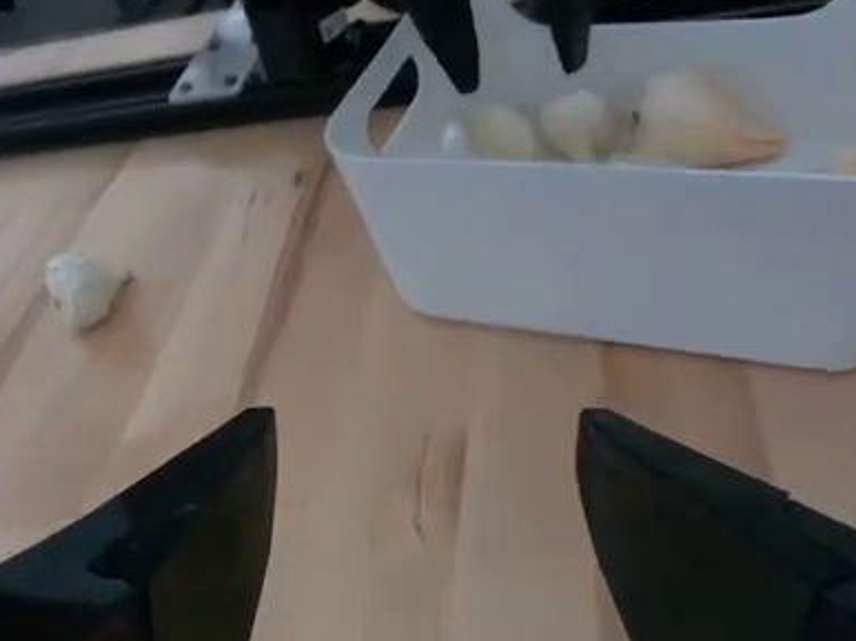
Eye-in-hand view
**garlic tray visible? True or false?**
true

